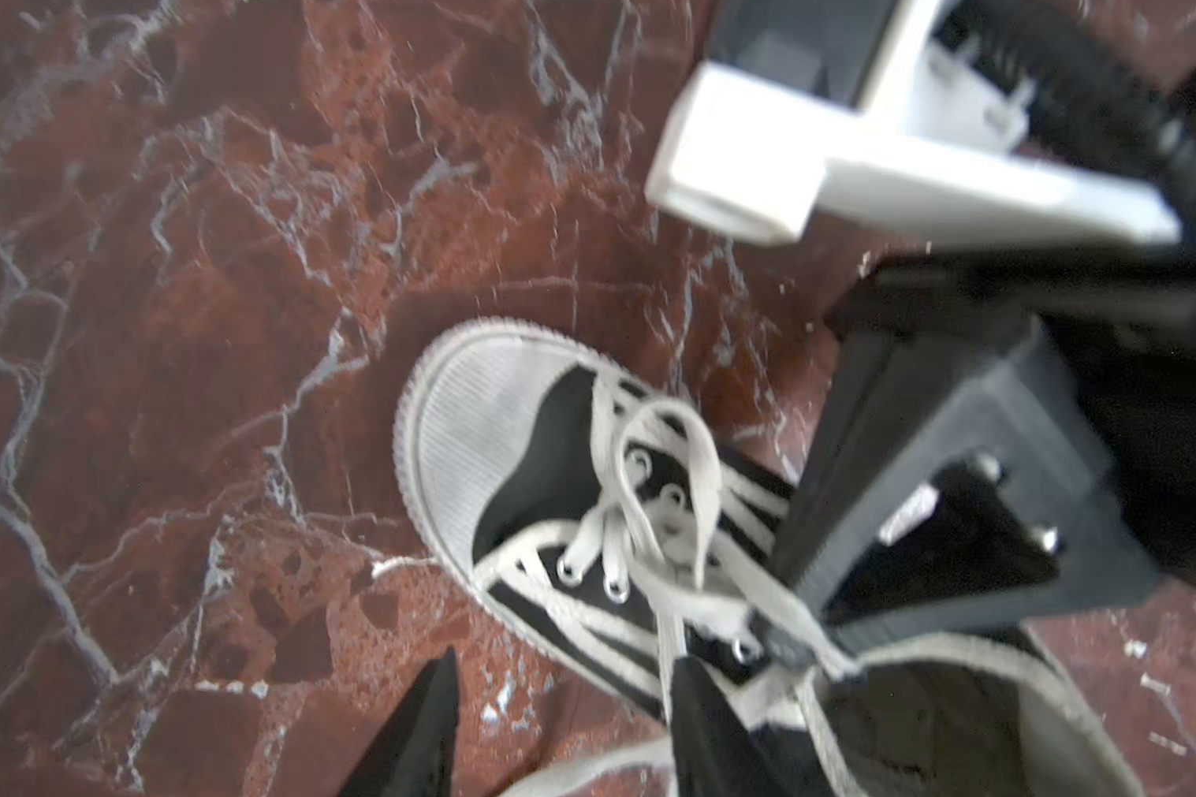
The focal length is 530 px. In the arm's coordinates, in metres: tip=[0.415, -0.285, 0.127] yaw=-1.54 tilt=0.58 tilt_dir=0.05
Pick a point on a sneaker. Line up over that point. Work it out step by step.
Sneaker: at (584, 508)
Spot straight below the gripper: (560, 584)
Error right in the image ≈ 0.008 m
Error up in the image ≈ 0.023 m
Image right, in the arm's axes = (cos(yaw), sin(yaw)) = (cos(-1.54), sin(-1.54)) = (0.031, -1.000)
Image up, in the arm's axes = (-sin(yaw), cos(yaw)) = (1.000, 0.031)
Move = error right × image right + error up × image up = 0.008 × (0.031, -1.000) + 0.023 × (1.000, 0.031) = (0.023, -0.007) m
New position = tip + move = (0.415, -0.285) + (0.023, -0.007) = (0.438, -0.292) m
Length of the move = √(0.023² + (-0.007)²) = 0.024 m
Lined up already (within 0.02 m)? 0.024 ≥ 0.02, so no
